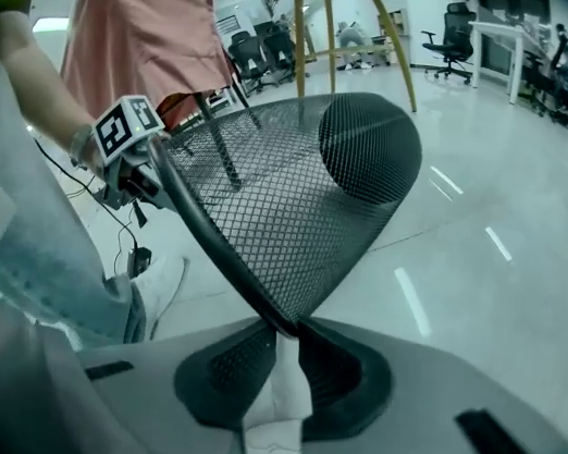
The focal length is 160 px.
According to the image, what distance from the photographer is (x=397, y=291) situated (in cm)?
18.6

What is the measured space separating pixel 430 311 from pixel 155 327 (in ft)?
1.65

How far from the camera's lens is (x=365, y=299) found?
19.6 cm

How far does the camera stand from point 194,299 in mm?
284

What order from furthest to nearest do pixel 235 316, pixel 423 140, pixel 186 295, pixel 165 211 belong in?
pixel 165 211
pixel 423 140
pixel 186 295
pixel 235 316

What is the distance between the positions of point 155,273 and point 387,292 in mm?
528

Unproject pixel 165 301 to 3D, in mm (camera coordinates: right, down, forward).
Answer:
(-267, 161, 304)

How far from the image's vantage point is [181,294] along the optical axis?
303mm

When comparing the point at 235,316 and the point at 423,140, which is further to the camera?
the point at 423,140

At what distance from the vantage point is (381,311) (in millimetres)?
178

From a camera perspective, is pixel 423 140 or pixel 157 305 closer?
pixel 157 305

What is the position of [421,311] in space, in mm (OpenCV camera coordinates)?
(179, 108, 157)

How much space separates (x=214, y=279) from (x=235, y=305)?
0.256ft

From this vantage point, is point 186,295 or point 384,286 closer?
point 384,286

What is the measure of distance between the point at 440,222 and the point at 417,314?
171 millimetres

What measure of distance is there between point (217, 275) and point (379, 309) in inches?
11.25

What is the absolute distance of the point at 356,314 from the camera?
7.41 inches

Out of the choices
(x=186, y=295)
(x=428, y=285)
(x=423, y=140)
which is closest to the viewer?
(x=428, y=285)

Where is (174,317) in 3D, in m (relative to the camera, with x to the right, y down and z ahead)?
(-0.224, 0.178, 0.271)

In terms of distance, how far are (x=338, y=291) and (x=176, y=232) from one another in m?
0.48

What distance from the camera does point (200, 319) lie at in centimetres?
25.3

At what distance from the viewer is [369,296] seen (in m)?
0.20

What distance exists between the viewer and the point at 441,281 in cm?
16.9
